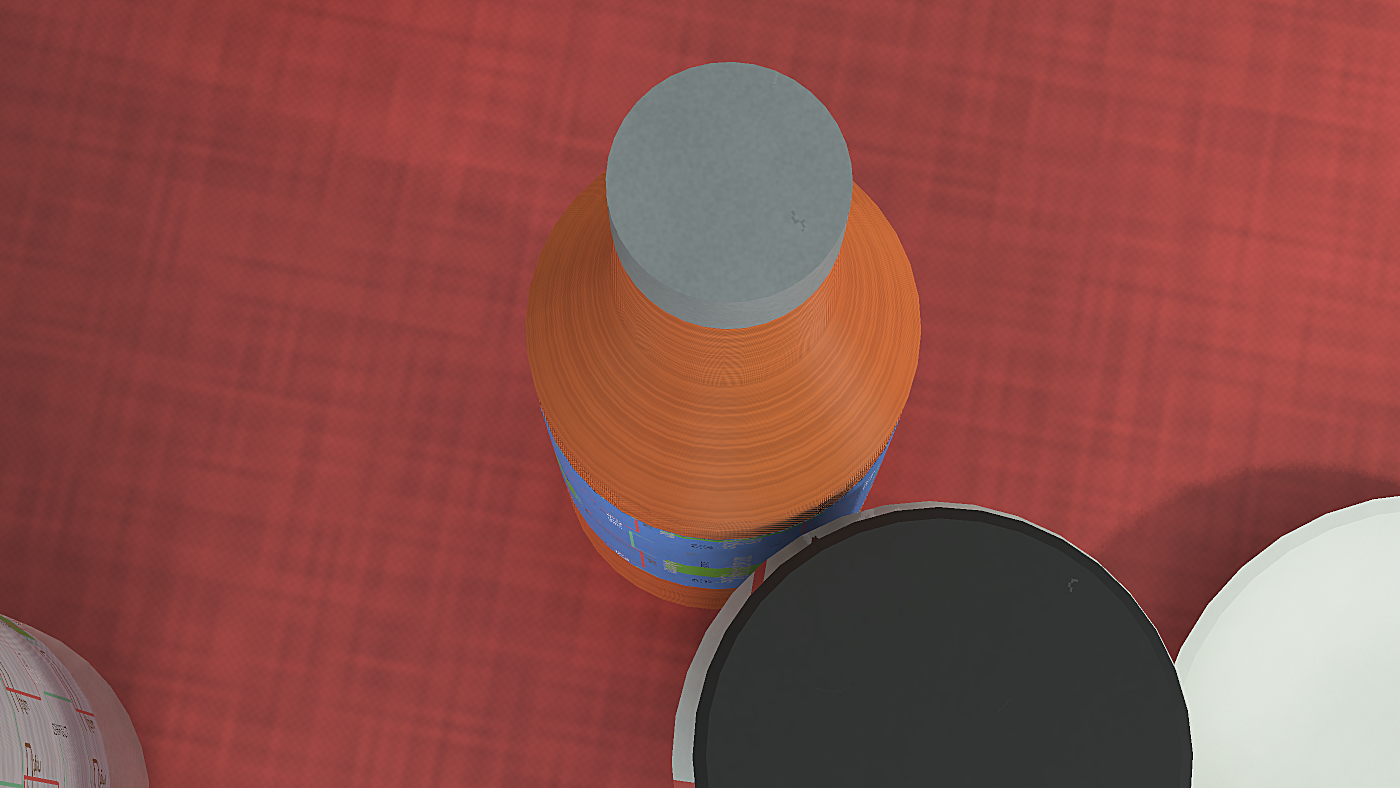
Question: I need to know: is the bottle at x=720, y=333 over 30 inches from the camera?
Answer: No

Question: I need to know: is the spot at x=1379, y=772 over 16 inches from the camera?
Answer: Yes

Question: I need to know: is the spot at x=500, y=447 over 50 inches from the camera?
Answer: No

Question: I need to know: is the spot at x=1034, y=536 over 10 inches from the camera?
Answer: Yes

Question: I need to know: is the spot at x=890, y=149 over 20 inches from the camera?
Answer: Yes

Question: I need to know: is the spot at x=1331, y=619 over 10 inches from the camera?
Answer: Yes

